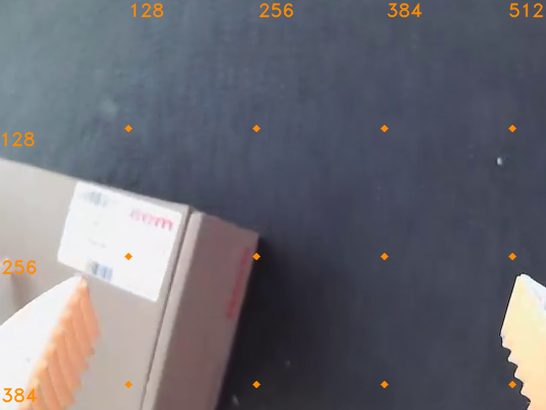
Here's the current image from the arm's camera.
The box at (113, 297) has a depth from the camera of 265 mm.
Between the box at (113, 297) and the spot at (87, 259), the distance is 26 mm.
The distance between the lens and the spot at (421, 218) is 317 mm.
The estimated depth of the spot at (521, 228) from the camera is 298 mm.
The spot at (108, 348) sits 262 mm from the camera.
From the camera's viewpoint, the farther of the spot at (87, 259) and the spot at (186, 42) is the spot at (186, 42).
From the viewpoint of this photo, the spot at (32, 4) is 454 mm away.
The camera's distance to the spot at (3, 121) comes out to 433 mm.
